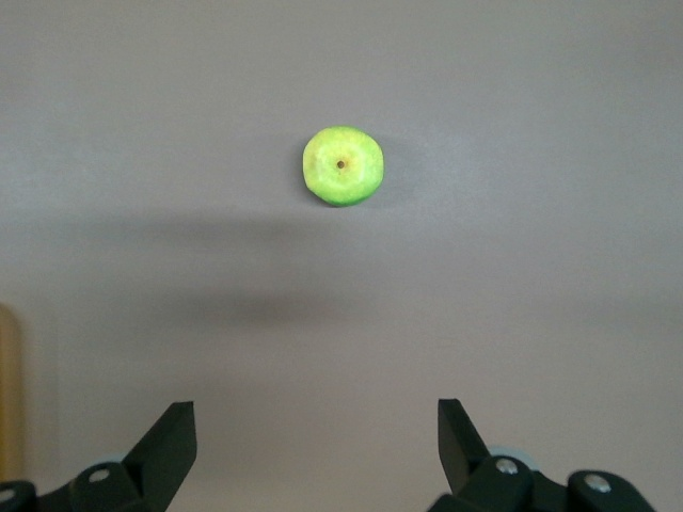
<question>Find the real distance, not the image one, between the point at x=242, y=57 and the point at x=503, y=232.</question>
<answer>around 338 mm</answer>
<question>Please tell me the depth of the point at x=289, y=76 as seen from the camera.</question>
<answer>around 434 mm</answer>
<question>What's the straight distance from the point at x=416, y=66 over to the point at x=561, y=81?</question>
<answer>around 156 mm</answer>
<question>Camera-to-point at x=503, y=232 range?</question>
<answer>around 458 mm</answer>
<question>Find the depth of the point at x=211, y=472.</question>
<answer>around 494 mm</answer>
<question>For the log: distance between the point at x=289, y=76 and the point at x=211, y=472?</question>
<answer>around 465 mm</answer>
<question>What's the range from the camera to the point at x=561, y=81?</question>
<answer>around 436 mm</answer>
